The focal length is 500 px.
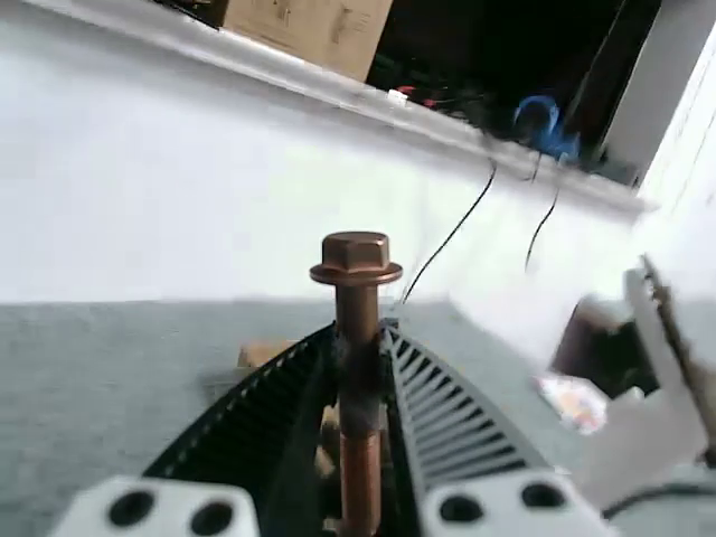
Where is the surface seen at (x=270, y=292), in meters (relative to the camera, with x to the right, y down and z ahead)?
(-0.107, 0.027, 0.617)

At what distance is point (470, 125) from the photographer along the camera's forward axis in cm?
76.8

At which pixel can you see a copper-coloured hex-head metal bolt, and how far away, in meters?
[356,260], 0.116 meters

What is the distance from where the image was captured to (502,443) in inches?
3.42

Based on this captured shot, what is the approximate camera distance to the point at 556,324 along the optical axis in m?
1.122

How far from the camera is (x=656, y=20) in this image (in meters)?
1.088

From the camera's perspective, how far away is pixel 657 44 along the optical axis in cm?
108.8

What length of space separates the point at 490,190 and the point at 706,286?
40.37 inches

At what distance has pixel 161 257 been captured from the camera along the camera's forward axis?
506 mm

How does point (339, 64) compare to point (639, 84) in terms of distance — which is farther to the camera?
point (639, 84)

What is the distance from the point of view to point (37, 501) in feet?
0.893

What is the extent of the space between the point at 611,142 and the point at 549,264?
35.4cm

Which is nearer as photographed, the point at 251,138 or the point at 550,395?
the point at 251,138

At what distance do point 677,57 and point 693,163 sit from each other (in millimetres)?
249

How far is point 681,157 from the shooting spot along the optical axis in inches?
44.69

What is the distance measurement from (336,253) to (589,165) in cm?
102.5

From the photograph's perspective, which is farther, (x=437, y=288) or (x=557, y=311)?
(x=557, y=311)

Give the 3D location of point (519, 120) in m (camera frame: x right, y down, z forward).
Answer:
(0.281, -0.260, 0.876)
